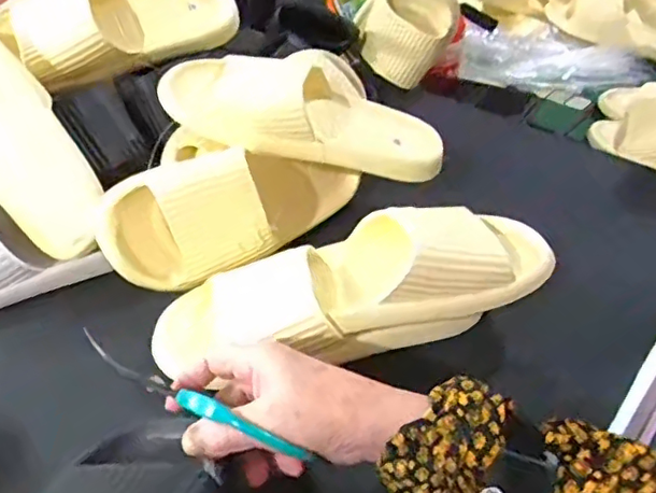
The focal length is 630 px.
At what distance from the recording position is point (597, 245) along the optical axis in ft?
2.670

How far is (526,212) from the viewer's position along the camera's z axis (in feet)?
2.766

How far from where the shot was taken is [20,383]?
0.471 meters

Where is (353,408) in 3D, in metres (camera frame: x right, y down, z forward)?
(0.014, 0.089, 0.343)

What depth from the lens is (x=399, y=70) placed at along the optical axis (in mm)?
812

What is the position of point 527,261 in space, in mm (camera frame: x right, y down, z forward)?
(152, 11, 477)

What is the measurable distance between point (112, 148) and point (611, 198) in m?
0.584

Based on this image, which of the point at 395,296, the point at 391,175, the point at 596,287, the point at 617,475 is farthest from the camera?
the point at 596,287

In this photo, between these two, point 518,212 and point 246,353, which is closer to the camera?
point 246,353

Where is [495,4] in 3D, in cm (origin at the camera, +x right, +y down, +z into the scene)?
(34.1, -49.2, 127.4)

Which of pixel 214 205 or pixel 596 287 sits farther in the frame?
pixel 596 287

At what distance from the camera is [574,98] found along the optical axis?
1.015 m

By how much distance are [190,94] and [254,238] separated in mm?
135

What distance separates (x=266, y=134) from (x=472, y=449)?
0.313m

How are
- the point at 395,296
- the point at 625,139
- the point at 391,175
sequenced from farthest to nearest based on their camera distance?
the point at 625,139 > the point at 391,175 > the point at 395,296

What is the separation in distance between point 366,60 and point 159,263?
0.472 meters

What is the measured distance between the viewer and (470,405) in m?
0.345

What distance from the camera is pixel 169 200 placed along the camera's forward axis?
49.2 centimetres

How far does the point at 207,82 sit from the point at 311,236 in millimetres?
187

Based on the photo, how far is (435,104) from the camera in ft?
2.771

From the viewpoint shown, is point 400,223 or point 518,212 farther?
point 518,212

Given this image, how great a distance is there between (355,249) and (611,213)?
44.2cm

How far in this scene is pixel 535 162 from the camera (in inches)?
31.55
